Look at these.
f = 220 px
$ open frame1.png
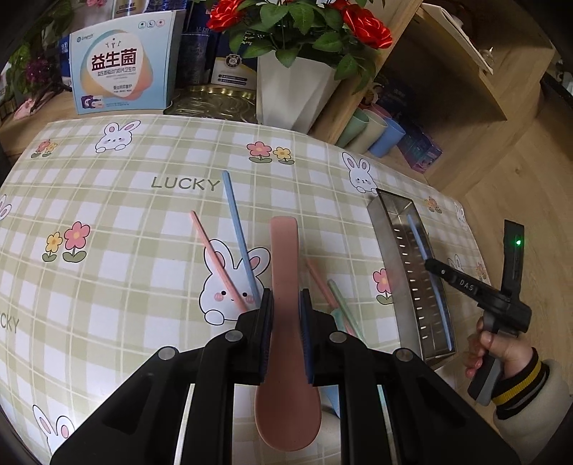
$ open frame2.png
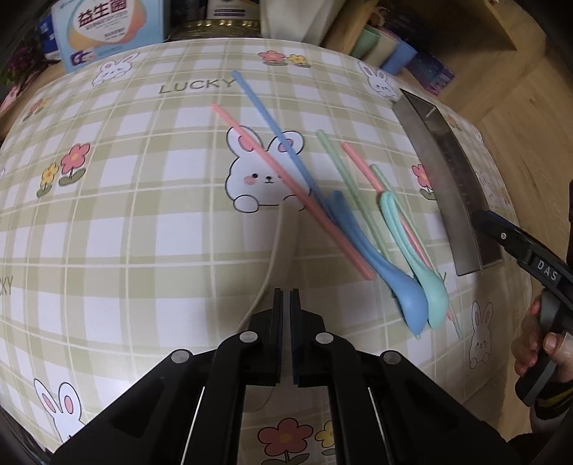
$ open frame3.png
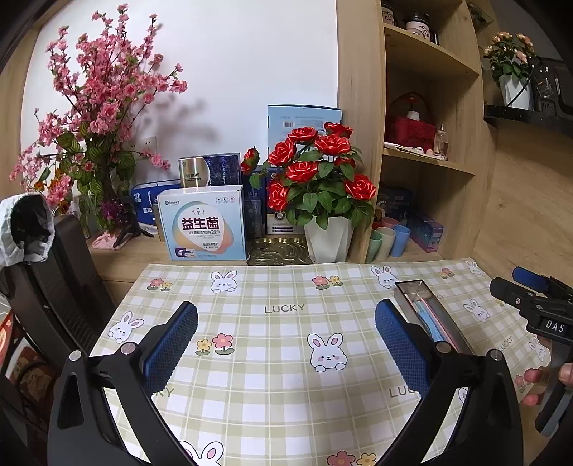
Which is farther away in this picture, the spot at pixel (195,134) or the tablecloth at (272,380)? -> the spot at pixel (195,134)
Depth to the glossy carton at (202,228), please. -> 65.8 centimeters
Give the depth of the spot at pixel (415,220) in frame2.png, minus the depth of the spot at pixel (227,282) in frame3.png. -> -36.5 centimeters
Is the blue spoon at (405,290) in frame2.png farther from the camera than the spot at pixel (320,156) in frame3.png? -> no
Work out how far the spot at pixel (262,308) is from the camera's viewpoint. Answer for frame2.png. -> 14.4 centimeters
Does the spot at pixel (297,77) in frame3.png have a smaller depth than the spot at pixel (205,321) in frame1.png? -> no
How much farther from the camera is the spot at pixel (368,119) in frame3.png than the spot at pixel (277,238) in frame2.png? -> 35.4 centimeters
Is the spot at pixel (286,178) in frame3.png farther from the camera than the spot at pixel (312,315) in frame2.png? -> yes
